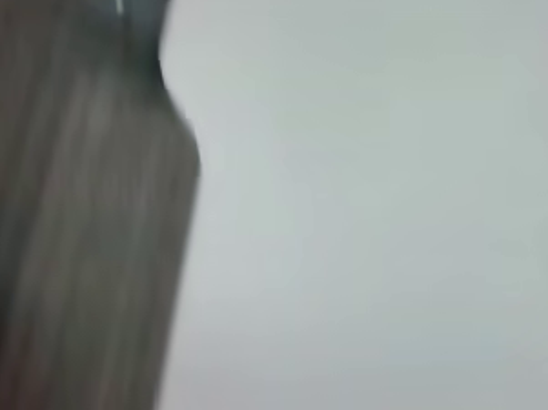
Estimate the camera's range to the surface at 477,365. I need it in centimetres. 34.2 centimetres
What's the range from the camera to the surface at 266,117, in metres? 0.415 metres
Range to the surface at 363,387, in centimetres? 34.5 centimetres
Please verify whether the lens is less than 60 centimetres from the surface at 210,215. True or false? True
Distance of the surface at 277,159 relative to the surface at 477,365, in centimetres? 11.0 centimetres
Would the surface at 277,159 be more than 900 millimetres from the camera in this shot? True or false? False
